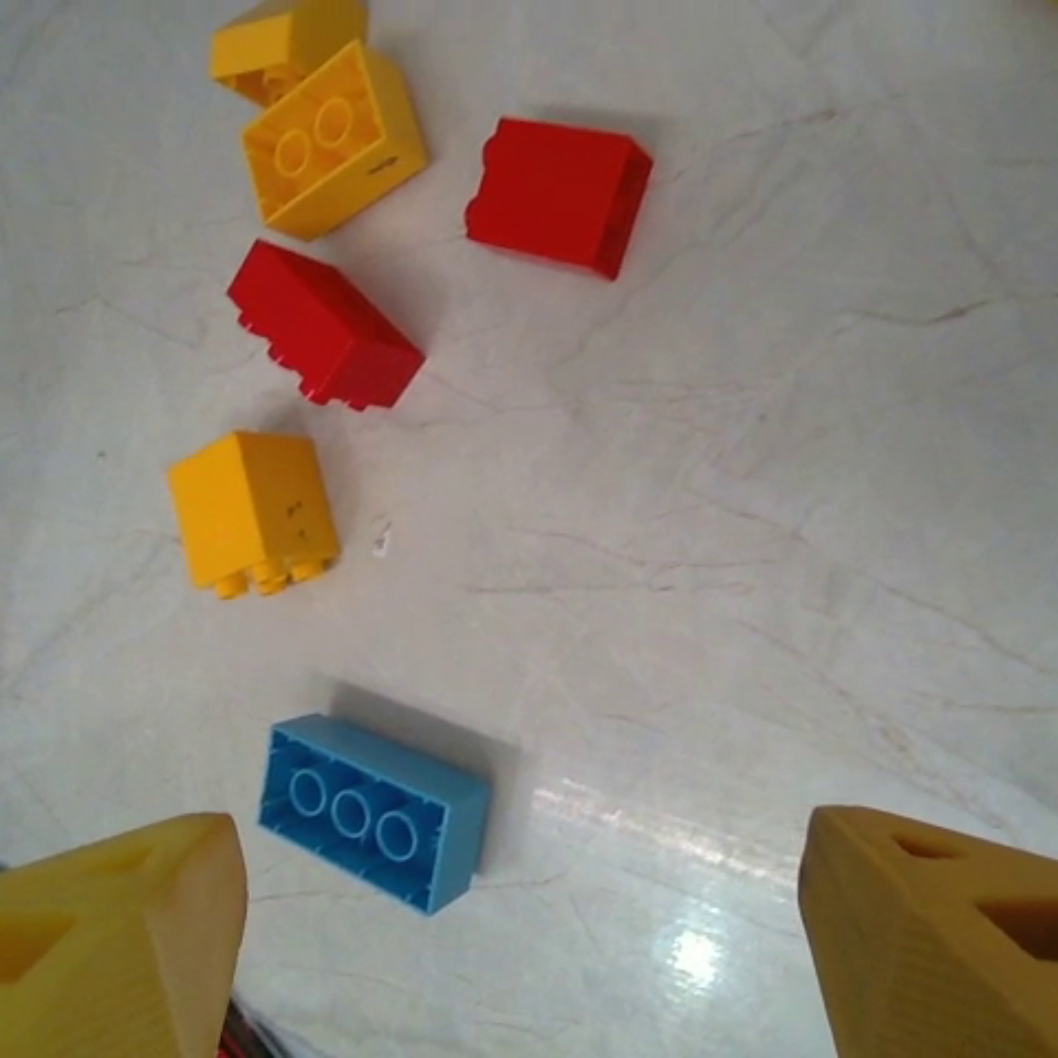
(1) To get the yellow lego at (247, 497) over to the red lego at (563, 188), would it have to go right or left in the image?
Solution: Right.
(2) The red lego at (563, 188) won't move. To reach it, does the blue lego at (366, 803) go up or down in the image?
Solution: Up.
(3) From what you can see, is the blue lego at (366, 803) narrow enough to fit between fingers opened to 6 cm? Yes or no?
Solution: Yes.
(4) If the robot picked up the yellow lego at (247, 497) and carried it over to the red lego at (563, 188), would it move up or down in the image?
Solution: Up.
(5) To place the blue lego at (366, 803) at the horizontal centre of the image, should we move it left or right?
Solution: Right.
